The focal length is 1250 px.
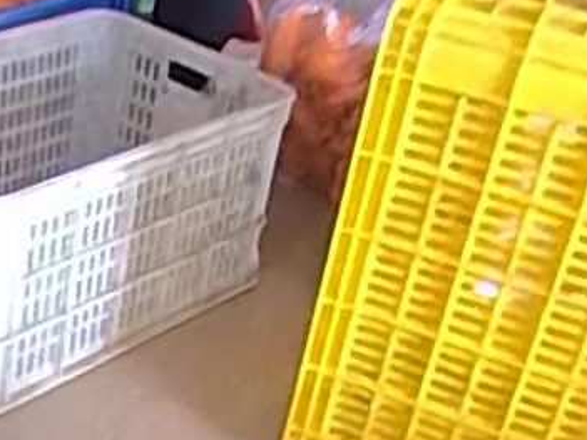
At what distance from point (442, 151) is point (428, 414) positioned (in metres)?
0.28

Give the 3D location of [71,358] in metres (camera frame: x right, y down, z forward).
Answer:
(-0.253, 0.159, 1.414)

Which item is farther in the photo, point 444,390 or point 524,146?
point 444,390

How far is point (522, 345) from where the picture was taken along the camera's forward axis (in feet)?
4.03

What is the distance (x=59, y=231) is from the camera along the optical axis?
1.31m

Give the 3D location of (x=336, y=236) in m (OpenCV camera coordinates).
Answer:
(0.040, 0.016, 1.215)

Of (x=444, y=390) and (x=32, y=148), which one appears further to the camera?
(x=32, y=148)

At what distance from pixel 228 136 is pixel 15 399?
1.293 feet

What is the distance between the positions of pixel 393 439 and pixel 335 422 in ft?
0.20

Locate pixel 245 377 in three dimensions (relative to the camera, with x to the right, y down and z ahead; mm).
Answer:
(-55, 178, 1430)

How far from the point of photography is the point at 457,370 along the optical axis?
4.133 ft

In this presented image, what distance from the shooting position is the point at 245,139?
150.1cm

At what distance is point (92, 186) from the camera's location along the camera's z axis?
51.94 inches

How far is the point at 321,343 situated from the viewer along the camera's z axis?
1.28m

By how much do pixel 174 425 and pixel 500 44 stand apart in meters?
0.53

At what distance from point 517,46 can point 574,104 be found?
0.07 m

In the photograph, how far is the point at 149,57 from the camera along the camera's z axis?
169.4cm

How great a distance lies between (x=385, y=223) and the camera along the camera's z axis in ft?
3.94

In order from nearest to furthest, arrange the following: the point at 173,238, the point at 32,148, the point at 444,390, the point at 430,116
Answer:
1. the point at 430,116
2. the point at 444,390
3. the point at 173,238
4. the point at 32,148

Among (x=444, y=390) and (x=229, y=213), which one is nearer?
(x=444, y=390)

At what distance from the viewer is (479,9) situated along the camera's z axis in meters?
1.19

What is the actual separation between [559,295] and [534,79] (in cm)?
20.4

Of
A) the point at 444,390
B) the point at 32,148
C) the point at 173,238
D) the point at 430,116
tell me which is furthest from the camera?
the point at 32,148
